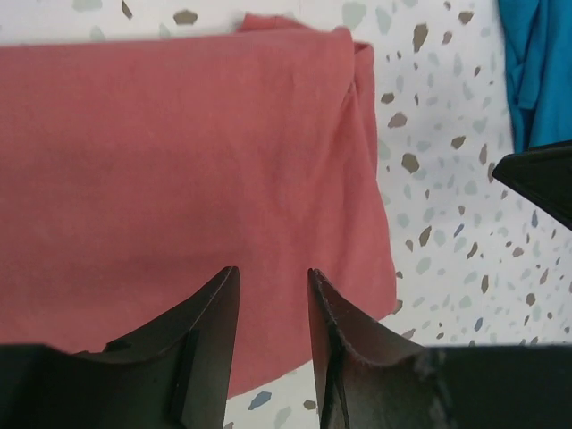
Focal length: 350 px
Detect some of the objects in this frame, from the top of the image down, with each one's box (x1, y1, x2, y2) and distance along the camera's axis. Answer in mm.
1. blue cloth: [499, 0, 572, 153]; 313 mm
2. red cloth: [0, 15, 395, 396]; 174 mm

